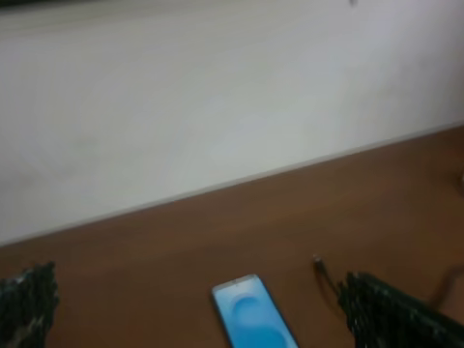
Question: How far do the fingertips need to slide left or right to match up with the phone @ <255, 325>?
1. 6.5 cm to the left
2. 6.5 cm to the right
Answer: 2

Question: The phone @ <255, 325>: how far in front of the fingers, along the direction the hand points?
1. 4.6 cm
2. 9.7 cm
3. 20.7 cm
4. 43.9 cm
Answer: 3

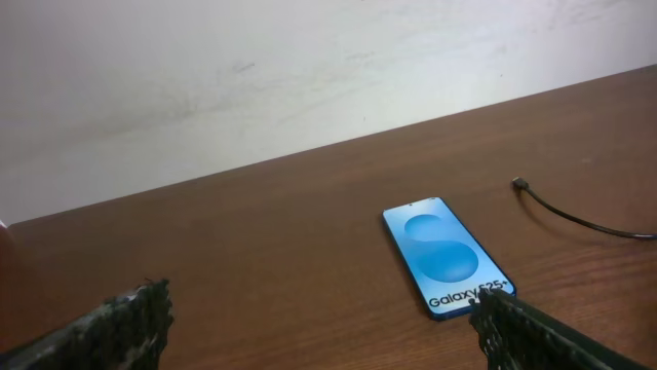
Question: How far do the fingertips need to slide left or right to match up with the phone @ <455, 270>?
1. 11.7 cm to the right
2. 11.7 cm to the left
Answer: 1

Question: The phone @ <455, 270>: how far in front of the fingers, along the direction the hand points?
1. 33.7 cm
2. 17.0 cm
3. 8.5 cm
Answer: 2

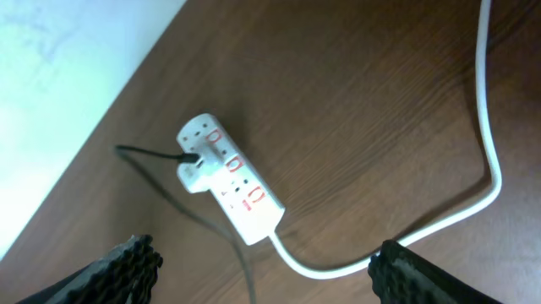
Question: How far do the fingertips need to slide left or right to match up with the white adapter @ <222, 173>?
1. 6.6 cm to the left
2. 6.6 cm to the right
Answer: 1

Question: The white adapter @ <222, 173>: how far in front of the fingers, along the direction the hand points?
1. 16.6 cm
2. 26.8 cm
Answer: 2

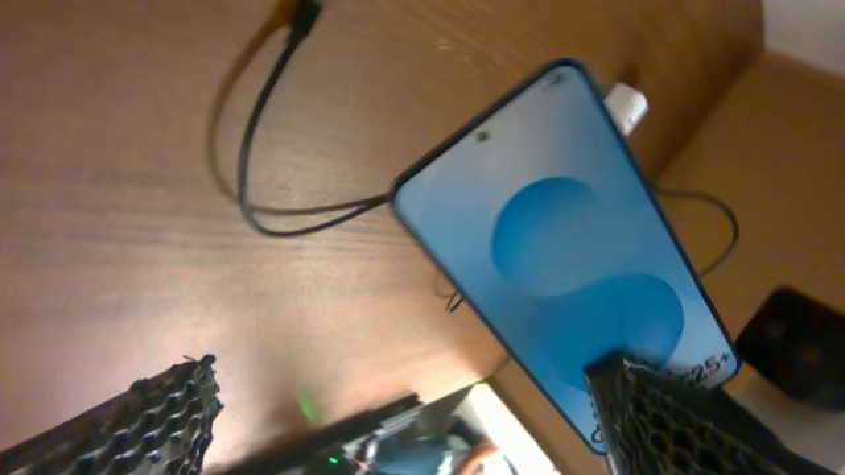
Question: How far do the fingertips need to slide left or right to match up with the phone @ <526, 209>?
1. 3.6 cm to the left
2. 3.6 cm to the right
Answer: 2

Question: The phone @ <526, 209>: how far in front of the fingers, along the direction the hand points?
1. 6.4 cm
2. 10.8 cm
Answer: 1

